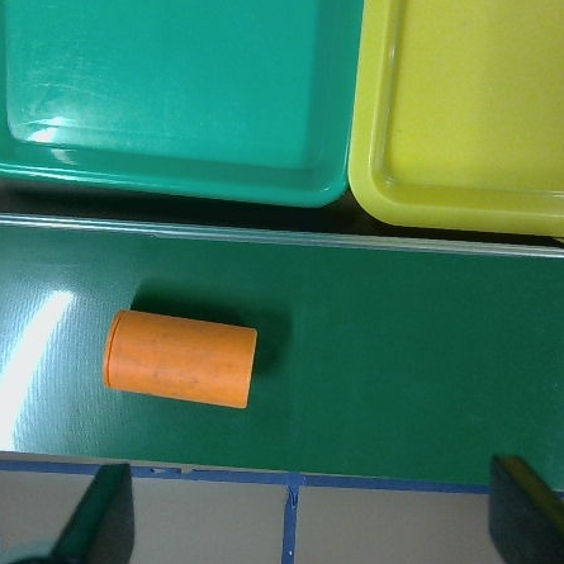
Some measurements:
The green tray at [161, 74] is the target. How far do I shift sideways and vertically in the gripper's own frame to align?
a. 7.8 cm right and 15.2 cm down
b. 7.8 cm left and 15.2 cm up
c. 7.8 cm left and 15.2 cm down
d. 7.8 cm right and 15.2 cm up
b
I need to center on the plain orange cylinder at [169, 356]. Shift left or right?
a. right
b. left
b
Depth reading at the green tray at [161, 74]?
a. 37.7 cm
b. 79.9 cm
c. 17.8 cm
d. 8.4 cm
a
